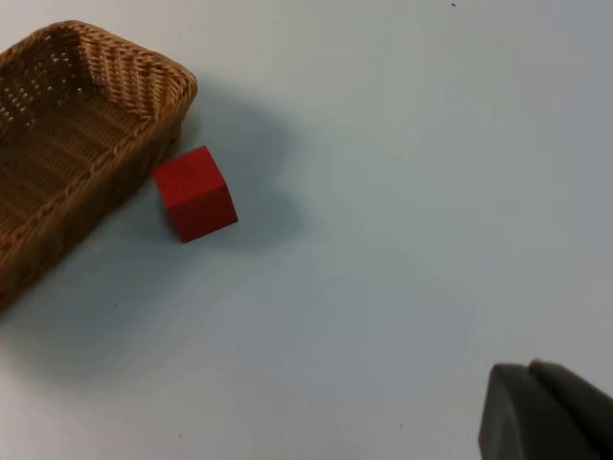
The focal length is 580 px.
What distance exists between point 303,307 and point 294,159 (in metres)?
0.15

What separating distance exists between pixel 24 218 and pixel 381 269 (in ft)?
1.00

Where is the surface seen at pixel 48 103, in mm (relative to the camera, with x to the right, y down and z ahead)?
(-253, -141, 579)

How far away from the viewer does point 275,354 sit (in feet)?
1.37

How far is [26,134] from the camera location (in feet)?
1.85

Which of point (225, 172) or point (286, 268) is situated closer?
point (286, 268)

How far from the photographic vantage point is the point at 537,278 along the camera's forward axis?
0.43m

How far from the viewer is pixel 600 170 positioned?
486 mm

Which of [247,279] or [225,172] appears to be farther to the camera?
[225,172]

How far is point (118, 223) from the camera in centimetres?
50.1

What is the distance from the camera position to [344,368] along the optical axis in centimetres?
40.7

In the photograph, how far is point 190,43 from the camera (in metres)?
0.64

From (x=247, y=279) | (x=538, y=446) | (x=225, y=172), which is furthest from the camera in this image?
(x=225, y=172)

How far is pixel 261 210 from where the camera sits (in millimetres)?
495

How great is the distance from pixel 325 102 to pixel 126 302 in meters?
0.27

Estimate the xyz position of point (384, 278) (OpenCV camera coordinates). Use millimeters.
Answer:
(60, 24, 445)

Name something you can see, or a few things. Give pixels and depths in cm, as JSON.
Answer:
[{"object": "cube", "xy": [195, 192], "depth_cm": 44.8}]

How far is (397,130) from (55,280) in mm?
321
